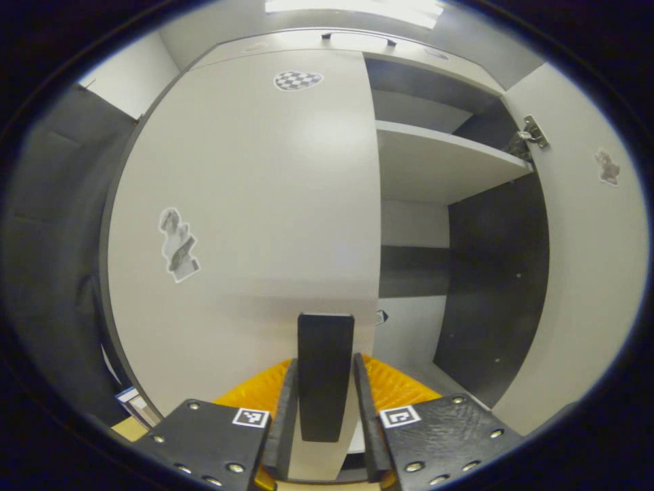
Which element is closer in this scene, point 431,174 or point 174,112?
point 174,112

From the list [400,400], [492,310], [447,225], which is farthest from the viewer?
[447,225]

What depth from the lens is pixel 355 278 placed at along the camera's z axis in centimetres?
15.0

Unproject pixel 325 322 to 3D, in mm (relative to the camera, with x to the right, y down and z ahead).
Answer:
(0, 47, 111)

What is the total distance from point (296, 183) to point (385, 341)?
1.437 feet

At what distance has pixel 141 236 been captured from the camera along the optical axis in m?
0.142

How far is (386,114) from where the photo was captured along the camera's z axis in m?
0.321

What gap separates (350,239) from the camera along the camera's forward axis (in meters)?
0.152

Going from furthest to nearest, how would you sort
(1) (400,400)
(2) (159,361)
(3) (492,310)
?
(3) (492,310) → (2) (159,361) → (1) (400,400)

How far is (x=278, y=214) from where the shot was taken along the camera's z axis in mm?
150

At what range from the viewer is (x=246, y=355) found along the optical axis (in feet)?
0.468

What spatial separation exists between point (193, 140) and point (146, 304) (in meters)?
0.175

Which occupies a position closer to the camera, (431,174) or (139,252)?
(139,252)

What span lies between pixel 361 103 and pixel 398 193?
0.255m

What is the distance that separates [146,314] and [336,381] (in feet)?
0.577

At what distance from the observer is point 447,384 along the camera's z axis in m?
0.333

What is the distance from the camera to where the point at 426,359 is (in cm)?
44.1

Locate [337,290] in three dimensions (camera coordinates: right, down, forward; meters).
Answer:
(0.007, 0.035, 0.149)

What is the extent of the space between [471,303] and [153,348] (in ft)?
1.627

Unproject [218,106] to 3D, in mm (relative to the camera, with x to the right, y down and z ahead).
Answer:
(-107, -158, 153)

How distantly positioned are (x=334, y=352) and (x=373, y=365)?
0.102ft

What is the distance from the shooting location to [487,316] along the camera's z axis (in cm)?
29.0

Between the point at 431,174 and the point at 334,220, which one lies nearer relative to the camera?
the point at 334,220
